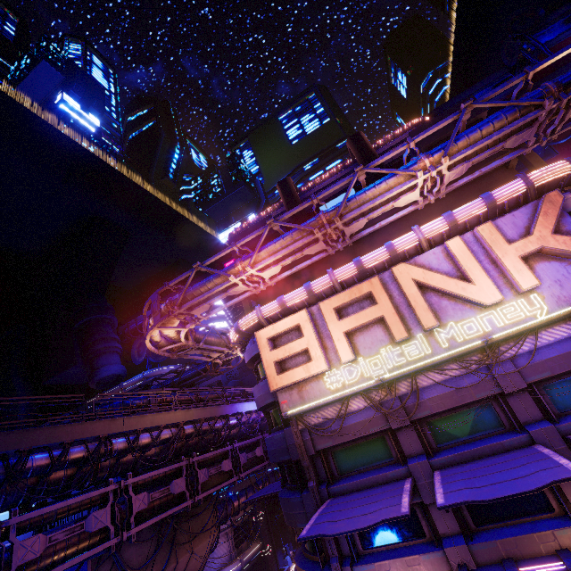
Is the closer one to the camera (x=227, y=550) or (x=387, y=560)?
(x=387, y=560)

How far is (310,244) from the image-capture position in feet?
50.3

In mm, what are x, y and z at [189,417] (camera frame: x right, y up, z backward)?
(-6115, -8447, -18203)

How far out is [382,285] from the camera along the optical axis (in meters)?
14.0

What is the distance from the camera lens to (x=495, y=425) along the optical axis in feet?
41.3

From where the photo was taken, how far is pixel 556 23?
144ft

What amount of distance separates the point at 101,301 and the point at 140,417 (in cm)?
5291

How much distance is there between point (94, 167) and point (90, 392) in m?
49.6

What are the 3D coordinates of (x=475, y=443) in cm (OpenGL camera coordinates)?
(826, -686, -1238)

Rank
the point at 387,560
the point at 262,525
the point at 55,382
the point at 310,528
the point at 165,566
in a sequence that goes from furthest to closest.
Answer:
the point at 55,382 > the point at 262,525 > the point at 165,566 > the point at 387,560 > the point at 310,528

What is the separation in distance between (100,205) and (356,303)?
65.0 m

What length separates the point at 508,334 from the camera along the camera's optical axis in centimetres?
1189

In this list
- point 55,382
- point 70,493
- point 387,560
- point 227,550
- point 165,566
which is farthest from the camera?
point 55,382

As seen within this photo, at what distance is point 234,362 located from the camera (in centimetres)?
5403

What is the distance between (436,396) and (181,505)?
16.0 meters

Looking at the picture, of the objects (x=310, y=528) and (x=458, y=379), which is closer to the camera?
(x=310, y=528)

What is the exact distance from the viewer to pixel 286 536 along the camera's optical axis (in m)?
43.4

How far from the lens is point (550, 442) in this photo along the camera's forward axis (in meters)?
11.1

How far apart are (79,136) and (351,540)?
81.5 metres

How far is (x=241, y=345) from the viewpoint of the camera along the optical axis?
20.4 m

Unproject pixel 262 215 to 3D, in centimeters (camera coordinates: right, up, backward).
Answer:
(-494, 1520, -6197)

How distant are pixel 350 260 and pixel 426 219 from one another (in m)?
5.61

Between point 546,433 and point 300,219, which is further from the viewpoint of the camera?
point 300,219
